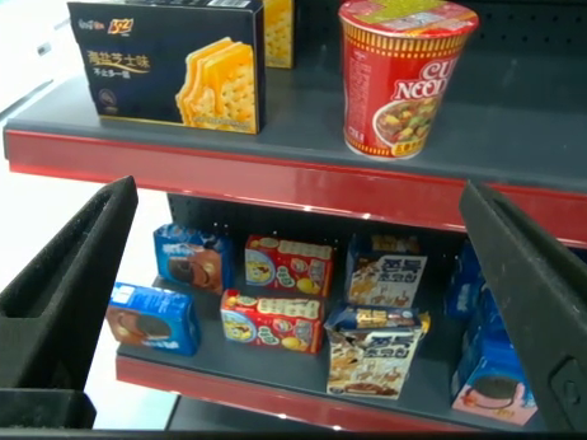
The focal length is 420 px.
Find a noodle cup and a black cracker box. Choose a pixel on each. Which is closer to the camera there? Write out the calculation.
Noodle cup: at (408, 32), depth ≈ 24.6 cm
Black cracker box: at (170, 47), depth ≈ 30.9 cm
Depths: 24.6 < 30.9
Closer to the camera: noodle cup
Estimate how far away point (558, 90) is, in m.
0.410
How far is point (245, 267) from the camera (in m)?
0.700
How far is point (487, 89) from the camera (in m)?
0.404
